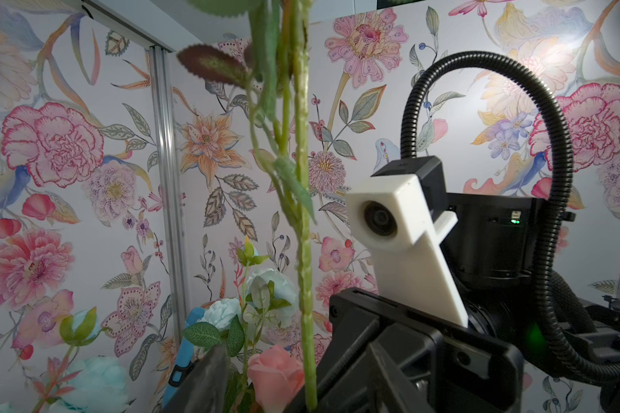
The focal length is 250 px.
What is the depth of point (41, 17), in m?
0.450
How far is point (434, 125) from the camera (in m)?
0.534
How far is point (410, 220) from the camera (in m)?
0.110
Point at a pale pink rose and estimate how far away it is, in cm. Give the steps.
Location: (51, 141)
Endpoints: (51, 182), (53, 102)
Apparent size = sqrt((53 - 51)^2 + (182 - 102)^2) = 80 px
Actual size: about 14.1 cm
Distance from the camera = focal length * actual size / apparent size = 250 * 14.1 / 80 = 44.1 cm
